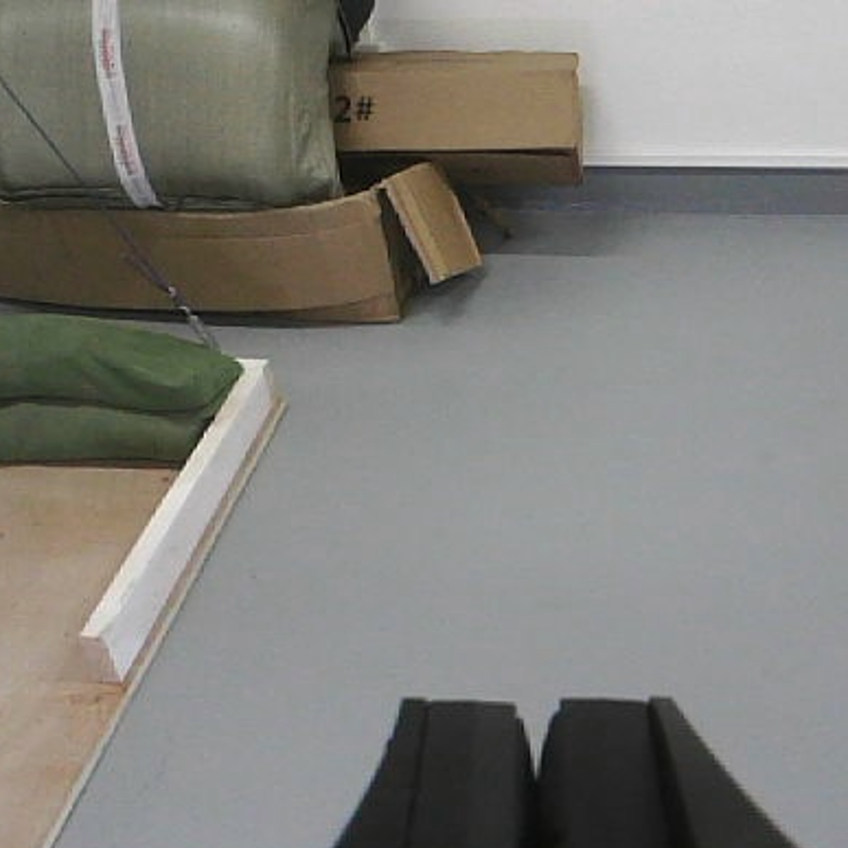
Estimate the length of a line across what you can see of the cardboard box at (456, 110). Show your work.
True size ≈ 25.3 cm
Edge pixels: (456, 53), (456, 182)
Size in pixels = 182 − 53 = 129 px
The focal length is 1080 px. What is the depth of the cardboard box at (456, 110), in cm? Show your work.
Depth = focal length × true size ÷ size in pixels = 1080 × 25.3 ÷ 129 = 211.8 cm
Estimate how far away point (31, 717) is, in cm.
131.4
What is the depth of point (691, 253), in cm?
235.1
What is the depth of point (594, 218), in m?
2.512
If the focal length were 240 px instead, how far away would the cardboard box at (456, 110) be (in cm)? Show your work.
Depth = focal length × true size ÷ size in pixels = 240 × 25.3 ÷ 129 = 47.1 cm
